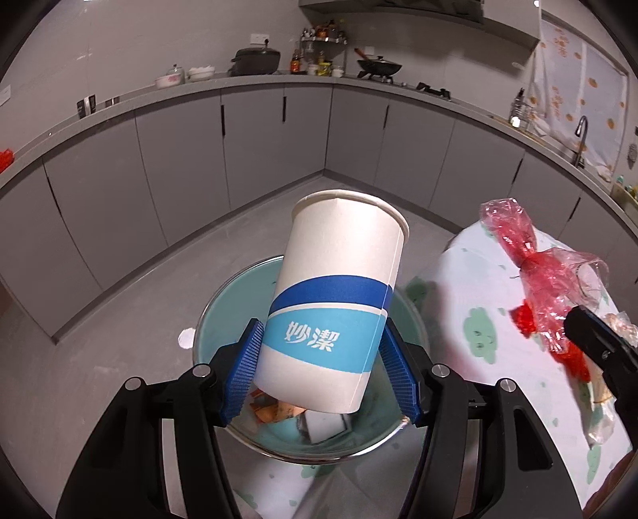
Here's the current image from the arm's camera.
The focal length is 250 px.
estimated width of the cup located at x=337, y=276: 5 cm
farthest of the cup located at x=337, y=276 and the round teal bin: the round teal bin
